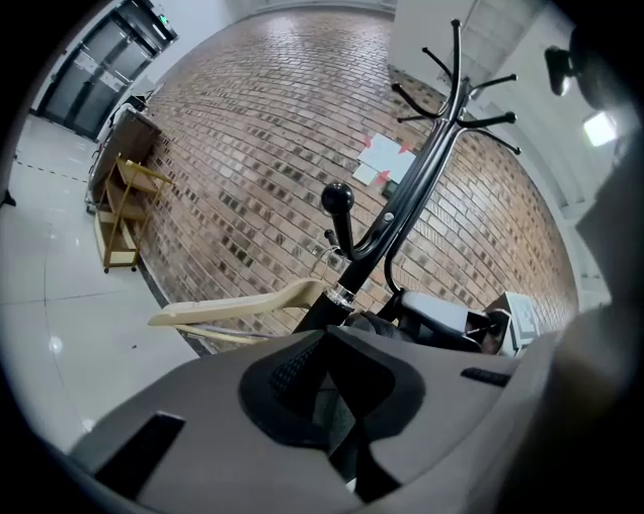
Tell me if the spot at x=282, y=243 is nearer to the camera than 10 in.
No.
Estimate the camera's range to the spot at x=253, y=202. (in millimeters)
Approximately 707 mm.
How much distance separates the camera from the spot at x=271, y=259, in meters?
Approximately 0.697 m.
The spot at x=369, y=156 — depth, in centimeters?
Approximately 65.5 cm.
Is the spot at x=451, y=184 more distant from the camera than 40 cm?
Yes.
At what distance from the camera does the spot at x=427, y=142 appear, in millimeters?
Approximately 193 mm.
